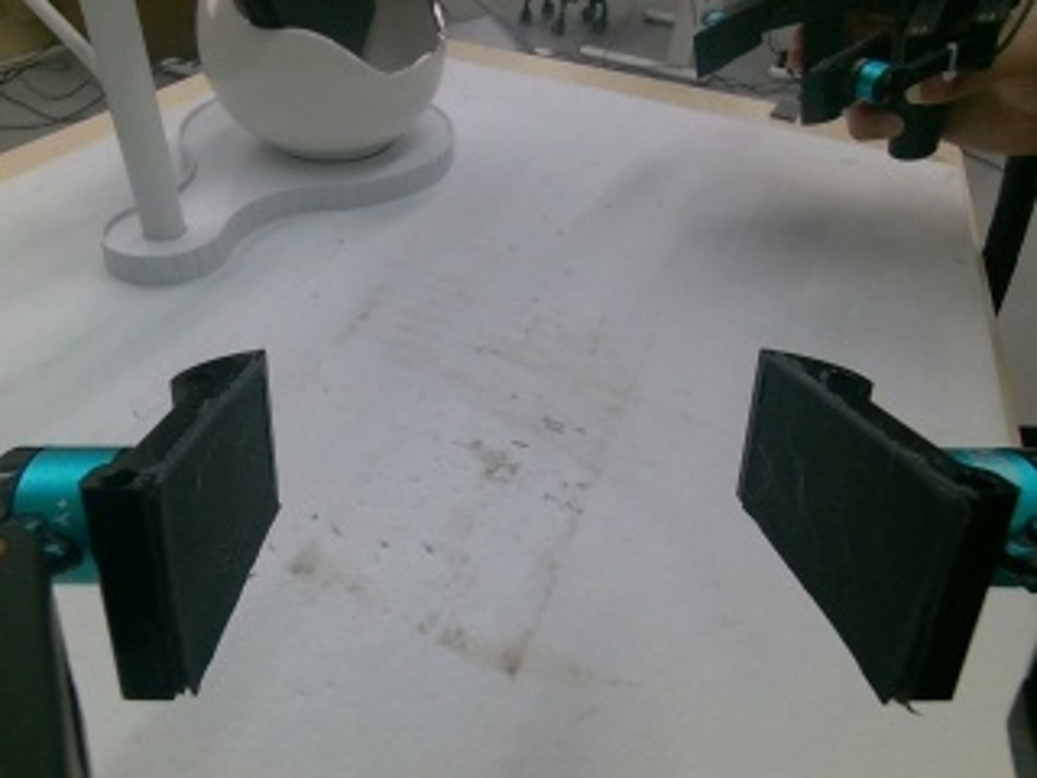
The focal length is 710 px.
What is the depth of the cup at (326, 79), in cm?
37.4
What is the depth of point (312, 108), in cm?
35.7
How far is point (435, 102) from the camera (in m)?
0.519
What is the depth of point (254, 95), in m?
0.360
